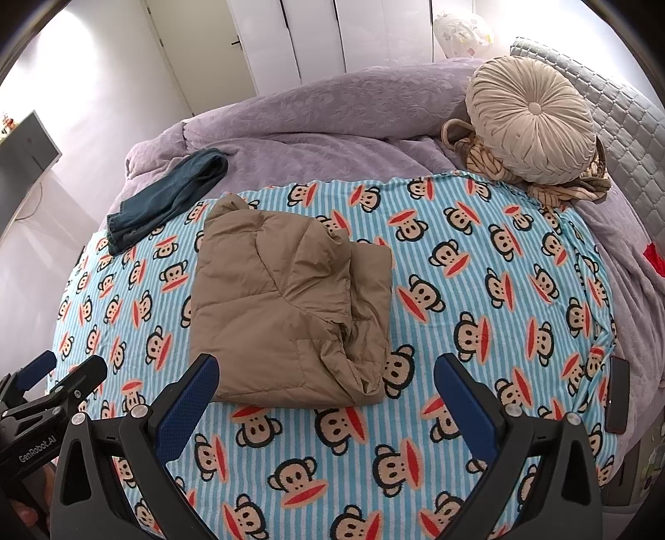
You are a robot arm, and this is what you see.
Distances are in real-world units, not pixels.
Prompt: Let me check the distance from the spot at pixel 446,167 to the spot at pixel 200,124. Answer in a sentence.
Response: My estimate is 37.4 inches.

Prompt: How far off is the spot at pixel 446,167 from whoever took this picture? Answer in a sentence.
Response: I'd say 21.0 inches.

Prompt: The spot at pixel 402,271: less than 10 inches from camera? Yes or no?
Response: No.

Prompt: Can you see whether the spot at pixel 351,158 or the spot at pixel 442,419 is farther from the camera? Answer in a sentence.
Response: The more distant is the spot at pixel 351,158.

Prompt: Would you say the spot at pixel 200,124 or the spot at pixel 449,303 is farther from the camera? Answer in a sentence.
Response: The farther one is the spot at pixel 200,124.

